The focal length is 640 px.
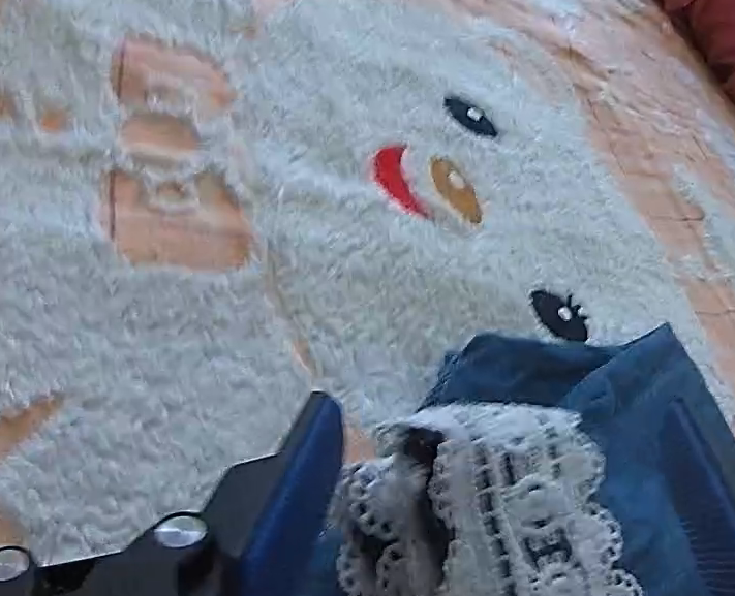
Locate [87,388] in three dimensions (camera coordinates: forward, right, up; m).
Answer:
(0.142, -0.068, -0.022)

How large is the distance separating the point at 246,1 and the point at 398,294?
153 mm

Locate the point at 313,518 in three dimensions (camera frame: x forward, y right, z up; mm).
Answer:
(101, -10, -36)

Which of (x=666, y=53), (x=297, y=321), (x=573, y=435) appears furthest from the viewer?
(x=666, y=53)

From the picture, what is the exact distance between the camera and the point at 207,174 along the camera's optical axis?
199 mm

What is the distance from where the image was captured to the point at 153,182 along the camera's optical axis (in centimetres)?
18.6

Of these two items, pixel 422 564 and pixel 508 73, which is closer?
pixel 422 564

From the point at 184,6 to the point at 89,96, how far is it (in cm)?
7.2

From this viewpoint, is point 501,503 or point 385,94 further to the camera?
point 385,94

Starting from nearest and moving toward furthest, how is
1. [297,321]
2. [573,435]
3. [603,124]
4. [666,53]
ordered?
[573,435]
[297,321]
[603,124]
[666,53]

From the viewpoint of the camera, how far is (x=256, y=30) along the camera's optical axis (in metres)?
0.25

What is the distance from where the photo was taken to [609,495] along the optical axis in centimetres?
16.5

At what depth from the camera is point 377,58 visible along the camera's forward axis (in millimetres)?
288

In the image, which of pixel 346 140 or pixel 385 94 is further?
pixel 385 94

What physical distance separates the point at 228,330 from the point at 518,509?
91 millimetres

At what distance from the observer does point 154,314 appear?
0.16 m

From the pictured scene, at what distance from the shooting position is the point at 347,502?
0.427 feet

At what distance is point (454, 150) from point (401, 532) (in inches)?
7.73

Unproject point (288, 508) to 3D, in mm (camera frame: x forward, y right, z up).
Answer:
(92, -13, -31)

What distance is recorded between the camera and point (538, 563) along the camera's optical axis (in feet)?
0.41

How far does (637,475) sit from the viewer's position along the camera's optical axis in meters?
0.17

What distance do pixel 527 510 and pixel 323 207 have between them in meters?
0.13

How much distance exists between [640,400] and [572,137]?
0.21m
